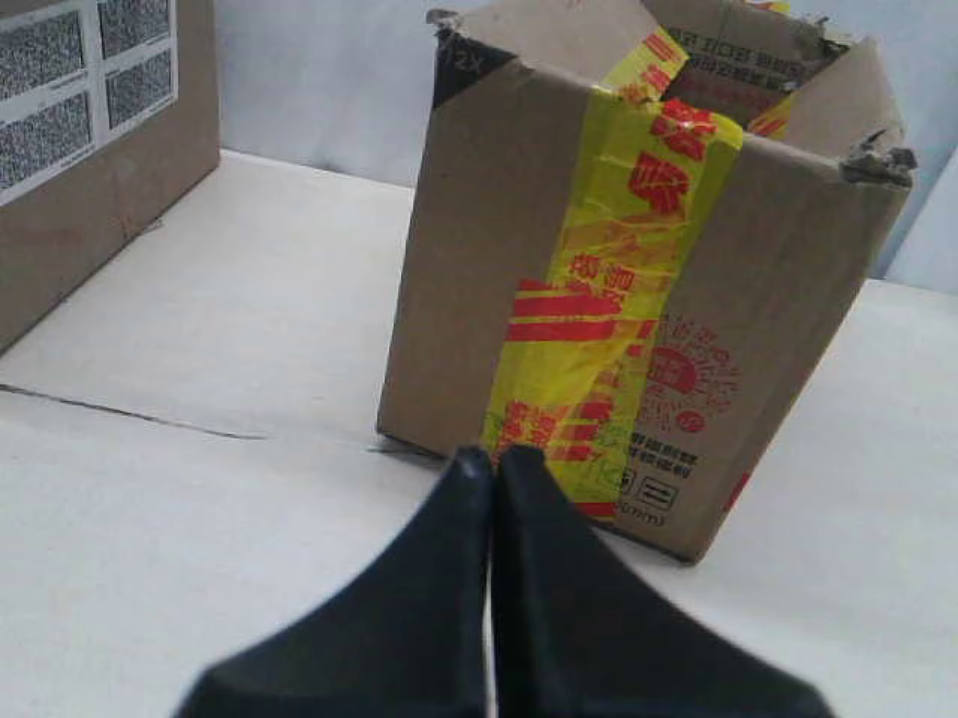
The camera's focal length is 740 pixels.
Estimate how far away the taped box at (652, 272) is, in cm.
29.2
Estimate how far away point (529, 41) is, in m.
0.332
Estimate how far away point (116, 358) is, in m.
0.422
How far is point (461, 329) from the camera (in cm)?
33.6
